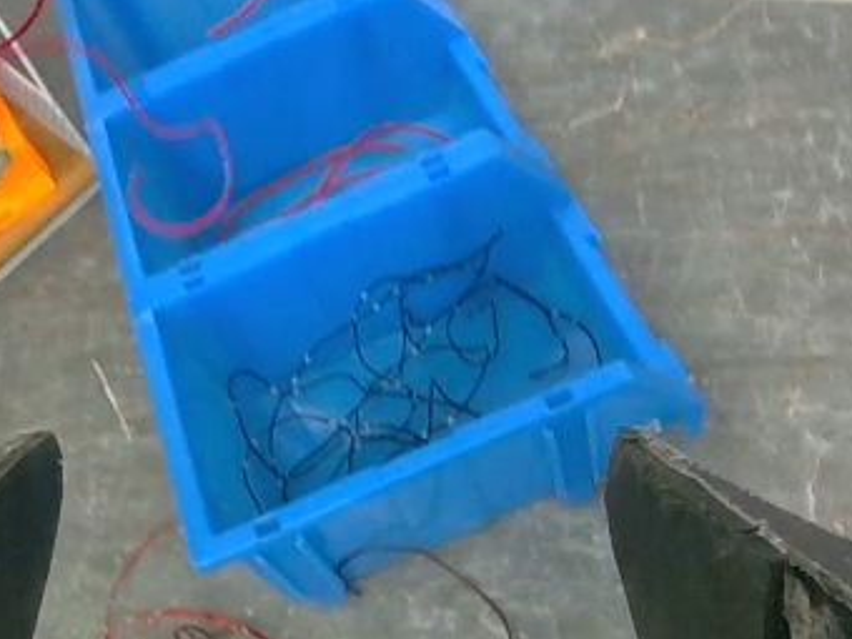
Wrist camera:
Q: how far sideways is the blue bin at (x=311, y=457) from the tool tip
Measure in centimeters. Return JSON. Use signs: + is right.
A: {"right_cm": -1.3}
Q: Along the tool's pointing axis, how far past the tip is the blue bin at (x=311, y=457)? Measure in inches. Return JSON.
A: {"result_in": 8.5}
